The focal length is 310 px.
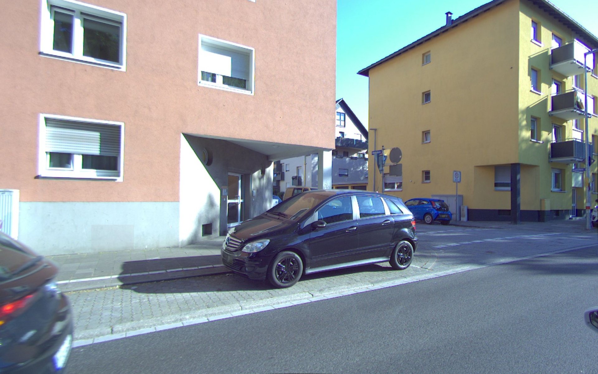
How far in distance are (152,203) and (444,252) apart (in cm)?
778

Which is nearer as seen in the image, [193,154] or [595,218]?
[193,154]

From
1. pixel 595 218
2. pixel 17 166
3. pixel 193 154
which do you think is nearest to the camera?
pixel 17 166

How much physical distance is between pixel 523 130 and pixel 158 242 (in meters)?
19.9

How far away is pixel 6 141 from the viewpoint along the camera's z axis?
6.55m

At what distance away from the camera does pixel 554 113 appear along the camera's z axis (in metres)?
19.6

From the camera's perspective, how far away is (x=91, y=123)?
24.5 feet

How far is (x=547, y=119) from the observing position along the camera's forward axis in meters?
19.5

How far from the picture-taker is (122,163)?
25.0 feet

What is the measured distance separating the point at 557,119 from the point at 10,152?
88.7 feet

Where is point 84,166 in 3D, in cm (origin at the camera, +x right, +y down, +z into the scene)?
(-525, -53, 743)

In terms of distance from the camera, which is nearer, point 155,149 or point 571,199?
point 155,149

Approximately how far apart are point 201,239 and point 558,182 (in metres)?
23.4

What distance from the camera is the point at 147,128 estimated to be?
7865 mm

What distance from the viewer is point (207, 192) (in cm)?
964

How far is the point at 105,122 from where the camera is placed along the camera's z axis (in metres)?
7.59

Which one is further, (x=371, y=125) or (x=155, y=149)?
(x=371, y=125)

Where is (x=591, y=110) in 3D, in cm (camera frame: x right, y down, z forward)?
(2241, -581, 2366)

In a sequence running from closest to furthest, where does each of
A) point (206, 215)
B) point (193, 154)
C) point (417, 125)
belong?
point (193, 154) < point (206, 215) < point (417, 125)

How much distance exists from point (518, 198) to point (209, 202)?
18602 mm

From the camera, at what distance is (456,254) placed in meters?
8.05

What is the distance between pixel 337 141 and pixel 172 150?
121 feet

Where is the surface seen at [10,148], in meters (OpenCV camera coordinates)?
(-6.22, -0.84, 6.55)
